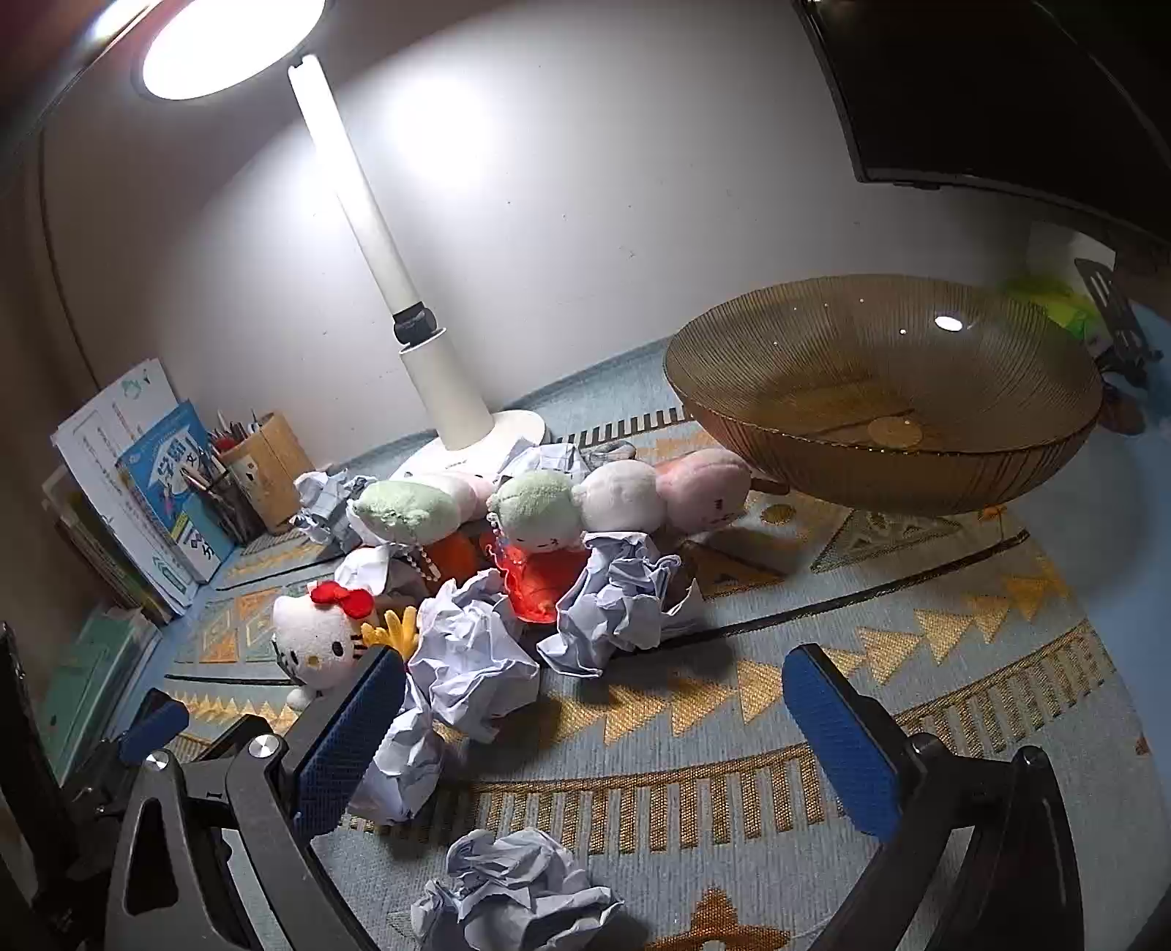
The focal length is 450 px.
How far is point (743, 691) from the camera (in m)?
0.147
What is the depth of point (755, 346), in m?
0.297
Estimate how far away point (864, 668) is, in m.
0.134
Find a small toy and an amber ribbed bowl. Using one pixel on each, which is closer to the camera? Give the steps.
Small toy: pixel (534, 513), depth ≈ 17.9 cm
Amber ribbed bowl: pixel (913, 431), depth ≈ 21.9 cm
Compare the depths: 17.9 < 21.9
Closer: small toy
